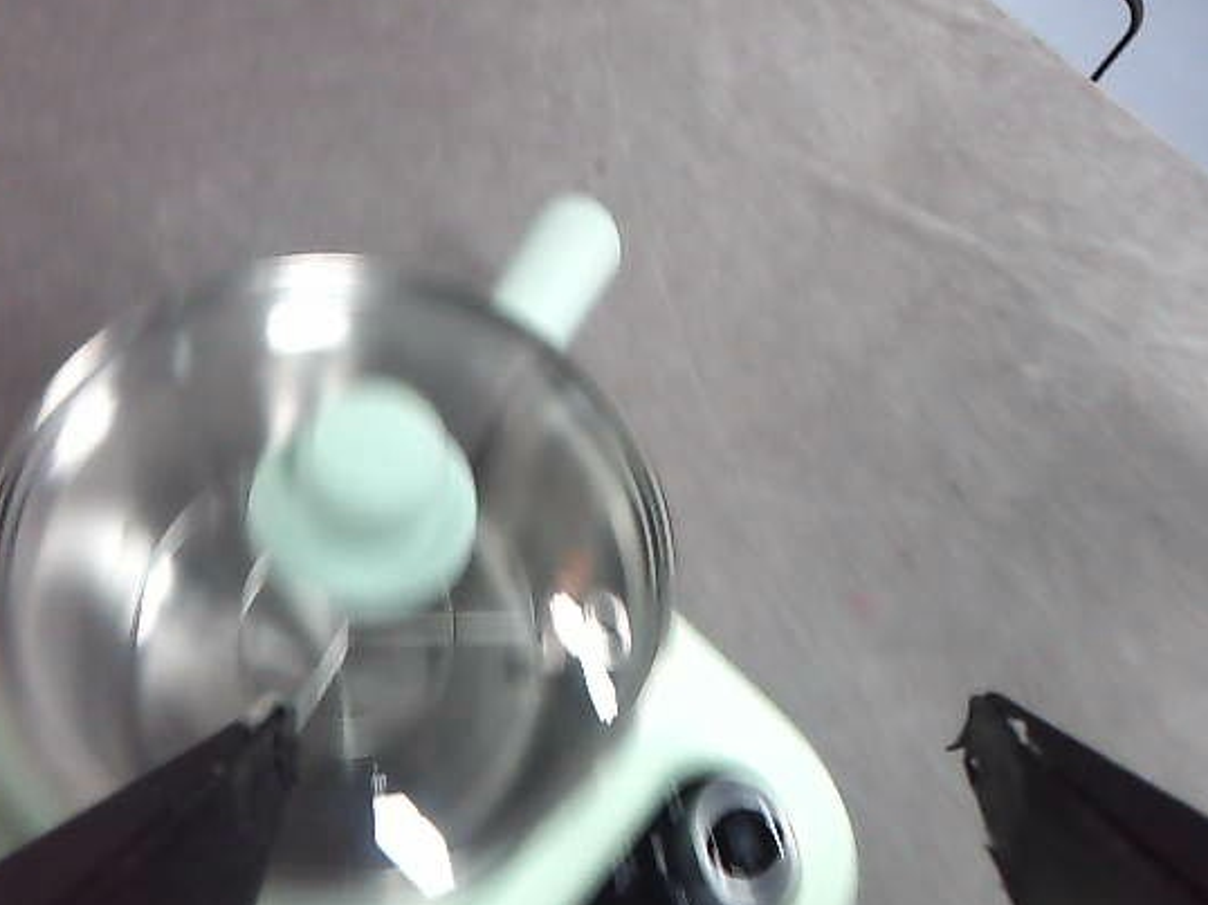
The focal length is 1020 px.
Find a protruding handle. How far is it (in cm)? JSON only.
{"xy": [562, 266], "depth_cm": 33.7}
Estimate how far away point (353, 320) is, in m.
0.268
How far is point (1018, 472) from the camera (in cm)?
51.4
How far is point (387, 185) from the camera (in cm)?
48.7
